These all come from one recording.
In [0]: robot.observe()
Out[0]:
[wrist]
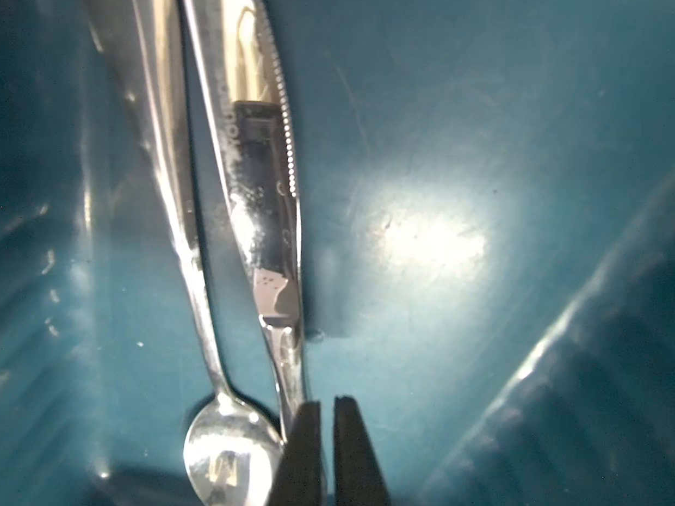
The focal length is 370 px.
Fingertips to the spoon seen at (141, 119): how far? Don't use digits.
eight centimetres
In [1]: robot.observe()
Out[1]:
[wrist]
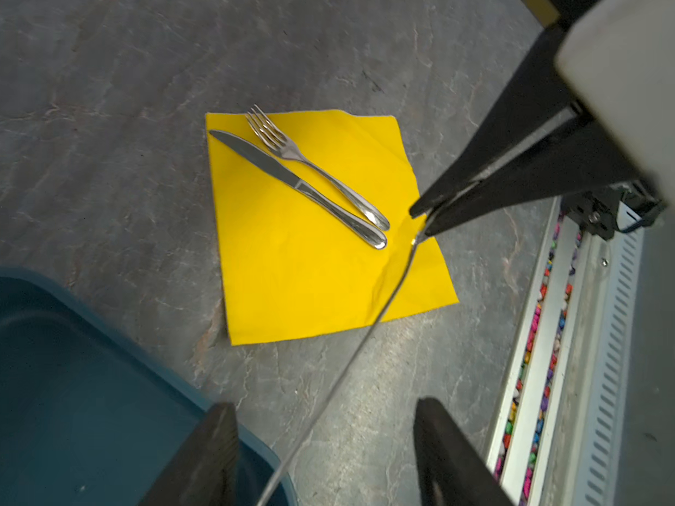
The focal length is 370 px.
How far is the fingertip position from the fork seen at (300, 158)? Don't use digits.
twenty-seven centimetres
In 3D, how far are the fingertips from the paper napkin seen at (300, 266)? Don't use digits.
twenty-two centimetres
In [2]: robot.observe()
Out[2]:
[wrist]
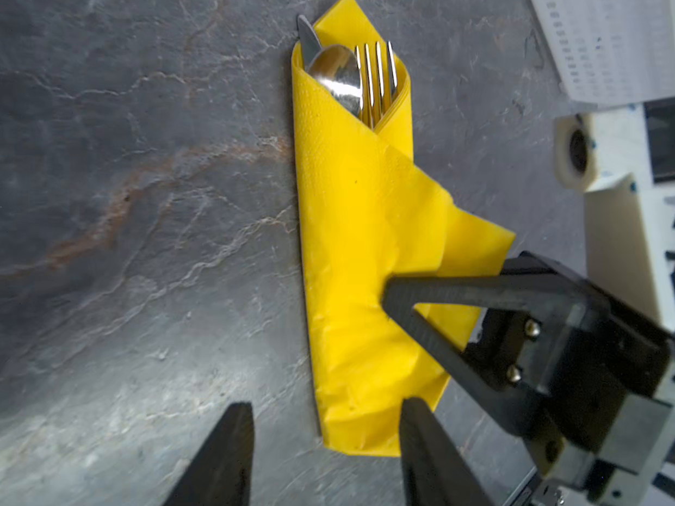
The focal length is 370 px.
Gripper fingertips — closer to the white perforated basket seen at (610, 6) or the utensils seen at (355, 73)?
the utensils
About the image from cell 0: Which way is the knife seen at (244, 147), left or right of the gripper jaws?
left
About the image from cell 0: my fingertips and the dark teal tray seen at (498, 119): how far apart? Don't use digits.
eight centimetres
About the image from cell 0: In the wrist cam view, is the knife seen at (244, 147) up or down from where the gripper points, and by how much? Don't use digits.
up by seven centimetres
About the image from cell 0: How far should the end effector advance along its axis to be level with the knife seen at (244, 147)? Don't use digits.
one centimetre
